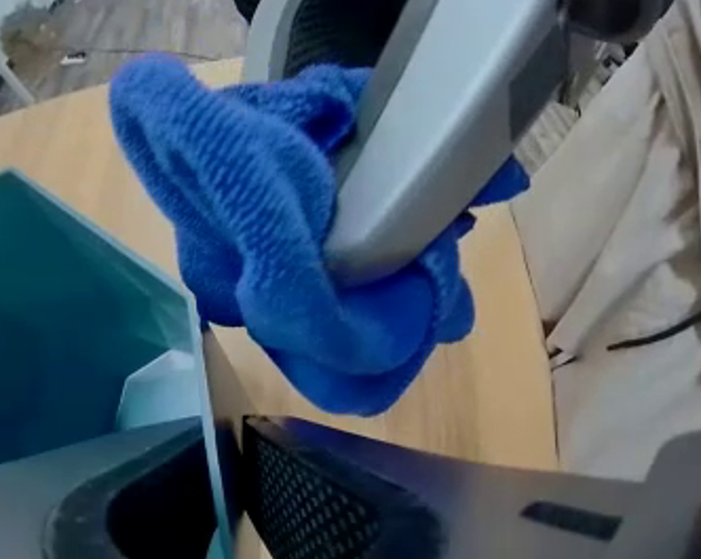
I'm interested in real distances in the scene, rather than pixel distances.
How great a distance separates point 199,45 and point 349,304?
7.719 ft

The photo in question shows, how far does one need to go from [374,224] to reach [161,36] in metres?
2.620

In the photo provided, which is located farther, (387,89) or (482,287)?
(482,287)

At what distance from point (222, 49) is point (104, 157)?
179.0 cm

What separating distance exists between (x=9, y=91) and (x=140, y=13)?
50.28 inches

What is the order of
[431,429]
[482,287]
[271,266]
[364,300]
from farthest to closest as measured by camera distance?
[482,287] > [431,429] > [364,300] > [271,266]

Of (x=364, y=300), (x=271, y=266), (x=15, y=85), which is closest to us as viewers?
(x=271, y=266)

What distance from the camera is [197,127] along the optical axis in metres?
0.066

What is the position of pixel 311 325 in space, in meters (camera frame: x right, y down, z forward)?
(-0.011, 0.014, 0.097)

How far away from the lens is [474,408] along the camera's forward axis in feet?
1.272

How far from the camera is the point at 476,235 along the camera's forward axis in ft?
1.522

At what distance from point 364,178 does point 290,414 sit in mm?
318

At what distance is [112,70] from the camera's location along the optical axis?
57.86 inches

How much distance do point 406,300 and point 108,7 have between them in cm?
361.8

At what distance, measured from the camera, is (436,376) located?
39.1 cm

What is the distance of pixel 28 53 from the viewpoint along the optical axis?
1.387 metres

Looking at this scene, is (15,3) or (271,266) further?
(15,3)

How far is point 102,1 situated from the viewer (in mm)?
1784

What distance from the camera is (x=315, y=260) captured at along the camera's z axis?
0.293 ft

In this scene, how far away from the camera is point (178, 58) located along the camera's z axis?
5.134 ft

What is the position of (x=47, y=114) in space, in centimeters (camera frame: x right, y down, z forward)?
(-59.3, -35.2, 40.8)

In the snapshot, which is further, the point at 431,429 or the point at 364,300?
the point at 431,429

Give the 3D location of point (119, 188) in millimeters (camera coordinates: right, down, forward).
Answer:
(-344, -142, 388)
